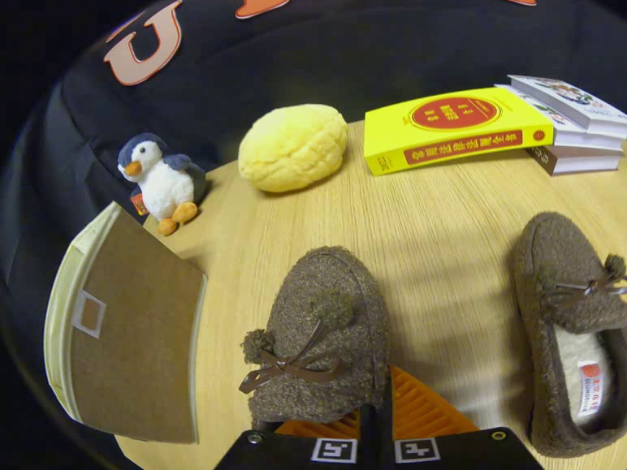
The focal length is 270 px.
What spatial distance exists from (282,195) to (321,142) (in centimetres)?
11.7

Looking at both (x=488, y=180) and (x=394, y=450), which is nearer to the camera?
(x=394, y=450)

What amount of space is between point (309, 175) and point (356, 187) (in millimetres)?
68

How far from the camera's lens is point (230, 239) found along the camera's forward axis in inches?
15.42

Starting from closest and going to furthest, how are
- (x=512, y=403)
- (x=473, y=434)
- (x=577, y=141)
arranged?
(x=473, y=434), (x=512, y=403), (x=577, y=141)

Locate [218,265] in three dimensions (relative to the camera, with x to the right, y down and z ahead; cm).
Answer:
(-13.7, 4.5, 36.3)

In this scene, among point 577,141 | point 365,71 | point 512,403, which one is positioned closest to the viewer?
point 512,403

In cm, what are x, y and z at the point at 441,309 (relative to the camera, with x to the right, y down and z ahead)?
(11.0, 7.4, 20.4)

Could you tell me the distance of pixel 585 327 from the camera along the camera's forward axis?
3.22 inches

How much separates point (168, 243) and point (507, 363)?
0.56 meters

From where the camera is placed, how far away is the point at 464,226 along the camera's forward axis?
9.77 inches

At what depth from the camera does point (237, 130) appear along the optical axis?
618mm

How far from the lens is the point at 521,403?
0.382 feet

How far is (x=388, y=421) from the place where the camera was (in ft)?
0.24

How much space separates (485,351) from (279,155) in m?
0.34

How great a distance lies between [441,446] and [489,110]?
1.383 feet

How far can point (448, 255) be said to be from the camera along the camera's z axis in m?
0.23

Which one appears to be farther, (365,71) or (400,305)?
(365,71)

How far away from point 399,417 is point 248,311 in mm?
238

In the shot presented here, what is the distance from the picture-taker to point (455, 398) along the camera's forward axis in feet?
0.48

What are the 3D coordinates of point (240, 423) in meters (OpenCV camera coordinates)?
(-0.091, 0.211, 0.200)

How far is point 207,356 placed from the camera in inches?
10.57

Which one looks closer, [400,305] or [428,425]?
[428,425]
